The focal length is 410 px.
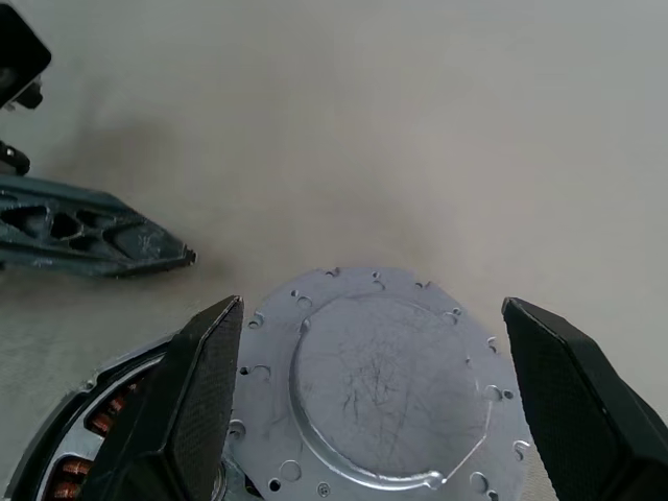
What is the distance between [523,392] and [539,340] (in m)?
0.013

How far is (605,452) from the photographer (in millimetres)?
63

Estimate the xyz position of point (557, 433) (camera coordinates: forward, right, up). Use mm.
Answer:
(77, 43, -34)

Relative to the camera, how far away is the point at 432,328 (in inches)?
4.51

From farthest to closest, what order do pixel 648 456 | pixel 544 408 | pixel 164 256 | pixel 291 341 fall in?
pixel 164 256 → pixel 291 341 → pixel 544 408 → pixel 648 456

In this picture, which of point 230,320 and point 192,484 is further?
point 230,320

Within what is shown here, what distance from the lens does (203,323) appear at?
85 millimetres

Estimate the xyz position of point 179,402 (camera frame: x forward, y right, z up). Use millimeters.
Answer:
(65, -24, -24)

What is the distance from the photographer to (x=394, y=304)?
11.5 cm

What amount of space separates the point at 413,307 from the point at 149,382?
73mm

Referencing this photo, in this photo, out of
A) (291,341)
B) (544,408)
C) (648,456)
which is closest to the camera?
(648,456)

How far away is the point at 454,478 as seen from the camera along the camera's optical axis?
0.101 m

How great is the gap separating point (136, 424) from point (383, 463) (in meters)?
0.055

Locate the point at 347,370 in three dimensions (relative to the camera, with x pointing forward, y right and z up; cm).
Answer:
(10.2, 0.4, -3.0)

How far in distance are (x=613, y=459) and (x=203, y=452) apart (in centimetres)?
6.5

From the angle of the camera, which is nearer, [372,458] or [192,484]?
[192,484]

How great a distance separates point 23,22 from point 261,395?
0.159 m

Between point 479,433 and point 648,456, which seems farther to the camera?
point 479,433

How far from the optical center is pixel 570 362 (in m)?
0.074

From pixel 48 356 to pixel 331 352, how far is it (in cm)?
11.4

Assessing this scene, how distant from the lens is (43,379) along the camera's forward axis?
0.146m

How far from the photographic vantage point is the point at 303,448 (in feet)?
0.325

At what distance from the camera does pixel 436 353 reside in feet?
0.358
